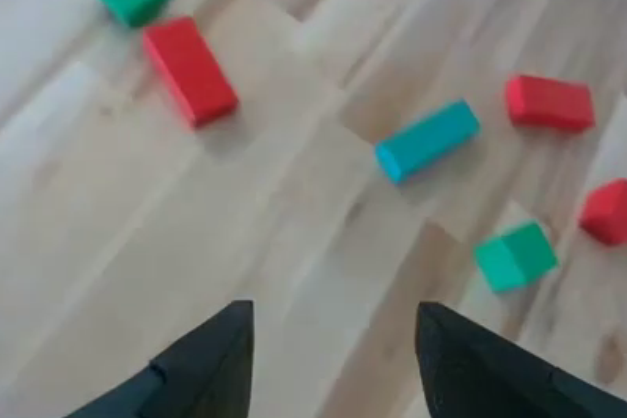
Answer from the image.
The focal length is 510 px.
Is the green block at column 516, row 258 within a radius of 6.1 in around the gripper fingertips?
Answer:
no
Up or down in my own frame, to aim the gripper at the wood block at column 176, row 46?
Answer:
up
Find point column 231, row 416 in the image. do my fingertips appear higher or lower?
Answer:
higher
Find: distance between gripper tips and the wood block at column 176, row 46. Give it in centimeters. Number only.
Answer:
23.5
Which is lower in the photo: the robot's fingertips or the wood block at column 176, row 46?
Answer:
the robot's fingertips
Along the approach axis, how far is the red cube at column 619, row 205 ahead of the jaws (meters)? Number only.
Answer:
0.219
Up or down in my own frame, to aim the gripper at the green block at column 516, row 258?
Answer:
down
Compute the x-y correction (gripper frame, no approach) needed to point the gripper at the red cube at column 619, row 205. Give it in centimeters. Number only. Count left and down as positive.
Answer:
-19.8, 3.5
